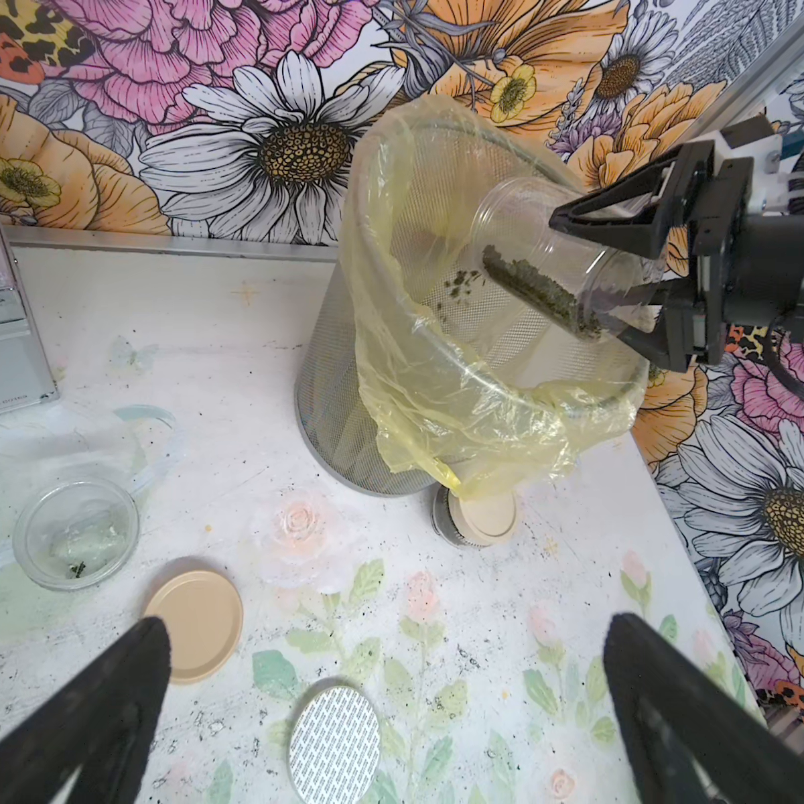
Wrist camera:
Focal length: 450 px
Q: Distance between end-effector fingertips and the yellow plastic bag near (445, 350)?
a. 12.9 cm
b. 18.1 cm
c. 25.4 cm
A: b
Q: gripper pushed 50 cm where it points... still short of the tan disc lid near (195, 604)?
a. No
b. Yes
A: a
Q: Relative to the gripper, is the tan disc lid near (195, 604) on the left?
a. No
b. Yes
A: b
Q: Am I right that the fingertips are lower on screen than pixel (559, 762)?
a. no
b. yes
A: a
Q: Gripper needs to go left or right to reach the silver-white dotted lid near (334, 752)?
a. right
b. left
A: b
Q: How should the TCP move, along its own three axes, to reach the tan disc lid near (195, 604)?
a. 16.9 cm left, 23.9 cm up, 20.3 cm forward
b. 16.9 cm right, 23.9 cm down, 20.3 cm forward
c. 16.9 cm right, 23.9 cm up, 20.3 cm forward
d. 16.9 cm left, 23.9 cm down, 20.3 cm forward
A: d
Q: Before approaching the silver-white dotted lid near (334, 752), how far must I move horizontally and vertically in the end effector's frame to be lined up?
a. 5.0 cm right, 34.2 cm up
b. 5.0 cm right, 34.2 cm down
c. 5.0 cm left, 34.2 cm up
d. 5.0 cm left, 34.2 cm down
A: d
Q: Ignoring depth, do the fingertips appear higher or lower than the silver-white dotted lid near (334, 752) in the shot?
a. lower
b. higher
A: b
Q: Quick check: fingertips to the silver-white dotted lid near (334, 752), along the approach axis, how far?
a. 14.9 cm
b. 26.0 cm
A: a
